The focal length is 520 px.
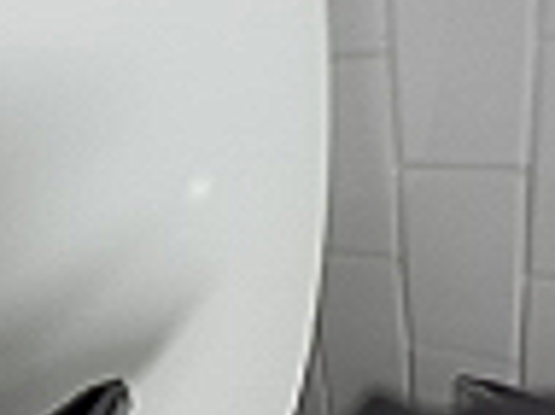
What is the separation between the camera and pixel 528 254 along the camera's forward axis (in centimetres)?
38.8

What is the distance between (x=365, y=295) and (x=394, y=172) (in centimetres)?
11.6

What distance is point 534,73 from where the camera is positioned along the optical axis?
33.6cm

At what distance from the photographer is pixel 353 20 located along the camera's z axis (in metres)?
0.36

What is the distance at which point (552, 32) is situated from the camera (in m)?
0.32

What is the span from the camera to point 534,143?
354mm

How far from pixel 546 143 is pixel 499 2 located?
92 millimetres

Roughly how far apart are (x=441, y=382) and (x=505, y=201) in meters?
0.17

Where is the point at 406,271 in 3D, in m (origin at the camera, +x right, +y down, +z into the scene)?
(0.099, 0.050, 0.432)

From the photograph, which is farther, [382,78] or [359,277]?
[359,277]

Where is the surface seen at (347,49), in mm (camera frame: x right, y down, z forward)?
(47, -109, 369)

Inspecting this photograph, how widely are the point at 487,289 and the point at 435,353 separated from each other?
7.8cm

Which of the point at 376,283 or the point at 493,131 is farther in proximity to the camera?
the point at 376,283

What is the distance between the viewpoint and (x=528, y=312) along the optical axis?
1.338ft

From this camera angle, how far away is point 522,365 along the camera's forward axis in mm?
428

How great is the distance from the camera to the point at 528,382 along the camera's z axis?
43.2 cm

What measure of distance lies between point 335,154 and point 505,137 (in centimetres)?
11.2

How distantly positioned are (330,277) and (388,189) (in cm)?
10.0

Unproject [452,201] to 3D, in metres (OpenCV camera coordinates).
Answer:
(0.121, -0.004, 0.392)

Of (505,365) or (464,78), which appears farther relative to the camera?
(505,365)

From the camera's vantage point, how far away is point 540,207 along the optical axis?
1.216 ft
